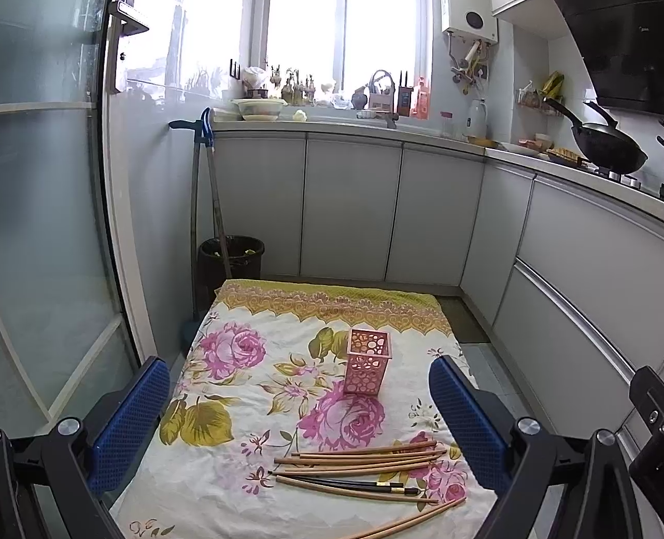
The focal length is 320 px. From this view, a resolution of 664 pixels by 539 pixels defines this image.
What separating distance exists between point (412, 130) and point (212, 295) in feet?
4.616

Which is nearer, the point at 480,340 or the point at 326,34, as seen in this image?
the point at 480,340

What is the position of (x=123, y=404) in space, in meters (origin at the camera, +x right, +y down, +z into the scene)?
(-0.059, 0.040, 0.072)

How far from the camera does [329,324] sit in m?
0.767

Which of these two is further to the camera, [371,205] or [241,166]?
[371,205]

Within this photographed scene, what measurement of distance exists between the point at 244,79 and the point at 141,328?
158.1 cm

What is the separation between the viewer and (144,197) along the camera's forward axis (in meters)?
0.732

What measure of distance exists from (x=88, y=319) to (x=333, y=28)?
6.715 feet

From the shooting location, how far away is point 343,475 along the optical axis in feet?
1.322

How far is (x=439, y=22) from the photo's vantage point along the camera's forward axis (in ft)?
4.730

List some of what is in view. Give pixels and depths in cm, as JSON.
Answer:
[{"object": "pink perforated holder", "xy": [365, 361], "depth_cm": 53.6}, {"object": "floral cloth", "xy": [218, 497], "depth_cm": 33.7}]

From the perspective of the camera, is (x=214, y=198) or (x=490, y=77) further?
(x=490, y=77)

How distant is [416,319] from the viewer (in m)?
0.818

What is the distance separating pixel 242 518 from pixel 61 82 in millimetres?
629

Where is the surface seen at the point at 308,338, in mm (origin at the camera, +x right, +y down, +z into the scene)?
(-53, 155, 710)

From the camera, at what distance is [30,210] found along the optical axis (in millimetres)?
247

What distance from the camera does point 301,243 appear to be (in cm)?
143.7

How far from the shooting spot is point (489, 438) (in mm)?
71
